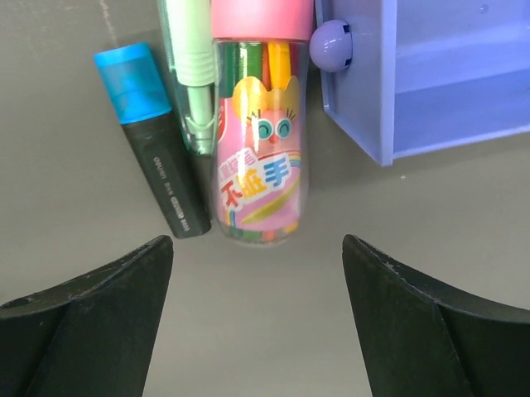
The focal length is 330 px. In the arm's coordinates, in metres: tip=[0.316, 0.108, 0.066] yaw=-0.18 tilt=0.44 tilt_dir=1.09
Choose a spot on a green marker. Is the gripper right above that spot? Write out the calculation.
Green marker: at (251, 53)
Where the gripper would land: (254, 236)
Offset right in the picture ≈ 0.000 m
Offset up in the picture ≈ 0.080 m
Picture right, in the arm's axes = (cos(yaw), sin(yaw)) = (cos(-0.18), sin(-0.18)) = (0.984, -0.179)
Picture up, in the arm's axes = (-sin(yaw), cos(yaw)) = (0.179, 0.984)
Move = offset right · picture right + offset up · picture up = 0.000 · (0.984, -0.179) + 0.080 · (0.179, 0.984) = (0.014, 0.079) m
Target = tip + move = (0.316, 0.108) + (0.014, 0.079) = (0.330, 0.187) m
Length of the move = √(0.014² + 0.079²) = 0.080 m
Lined up (within 0.02 m)? 0.080 ≥ 0.02, so no
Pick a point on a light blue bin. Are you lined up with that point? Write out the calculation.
Light blue bin: at (436, 78)
Where the gripper would land: (254, 236)
Offset right in the picture ≈ 0.103 m
Offset up in the picture ≈ 0.069 m
Picture right, in the arm's axes = (cos(yaw), sin(yaw)) = (cos(-0.18), sin(-0.18)) = (0.984, -0.179)
Picture up, in the arm's axes = (-sin(yaw), cos(yaw)) = (0.179, 0.984)
Move = offset right · picture right + offset up · picture up = 0.103 · (0.984, -0.179) + 0.069 · (0.179, 0.984) = (0.114, 0.049) m
Target = tip + move = (0.316, 0.108) + (0.114, 0.049) = (0.430, 0.157) m
Length of the move = √(0.114² + 0.049²) = 0.124 m
Lined up (within 0.02 m)? 0.124 ≥ 0.02, so no
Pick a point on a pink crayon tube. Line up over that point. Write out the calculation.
Pink crayon tube: at (262, 36)
Where the gripper would land: (254, 236)
Offset right in the picture ≈ 0.004 m
Offset up in the picture ≈ 0.086 m
Picture right, in the arm's axes = (cos(yaw), sin(yaw)) = (cos(-0.18), sin(-0.18)) = (0.984, -0.179)
Picture up, in the arm's axes = (-sin(yaw), cos(yaw)) = (0.179, 0.984)
Move = offset right · picture right + offset up · picture up = 0.004 · (0.984, -0.179) + 0.086 · (0.179, 0.984) = (0.019, 0.084) m
Target = tip + move = (0.316, 0.108) + (0.019, 0.084) = (0.335, 0.192) m
Length of the move = √(0.019² + 0.084²) = 0.086 m
Lined up before moving (within 0.02 m)? 0.086 ≥ 0.02, so no
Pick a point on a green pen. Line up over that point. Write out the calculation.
Green pen: at (185, 18)
Where the gripper would land: (254, 236)
Offset right in the picture ≈ -0.027 m
Offset up in the picture ≈ 0.094 m
Picture right, in the arm's axes = (cos(yaw), sin(yaw)) = (cos(-0.18), sin(-0.18)) = (0.984, -0.179)
Picture up, in the arm's axes = (-sin(yaw), cos(yaw)) = (0.179, 0.984)
Move = offset right · picture right + offset up · picture up = -0.027 · (0.984, -0.179) + 0.094 · (0.179, 0.984) = (-0.010, 0.097) m
Target = tip + move = (0.316, 0.108) + (-0.010, 0.097) = (0.306, 0.205) m
Length of the move = √((-0.010)² + 0.097²) = 0.098 m
Lined up before moving (within 0.02 m)? 0.098 ≥ 0.02, so no
